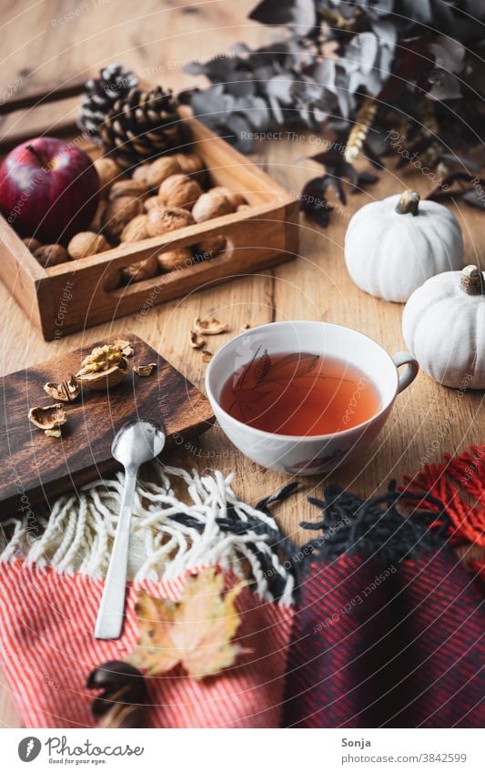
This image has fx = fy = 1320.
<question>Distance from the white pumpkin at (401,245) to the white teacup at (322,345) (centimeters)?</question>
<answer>approx. 13.3 cm</answer>
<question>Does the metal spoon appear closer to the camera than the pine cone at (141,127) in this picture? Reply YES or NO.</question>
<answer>YES</answer>
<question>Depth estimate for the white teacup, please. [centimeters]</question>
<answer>approx. 77.4 cm</answer>
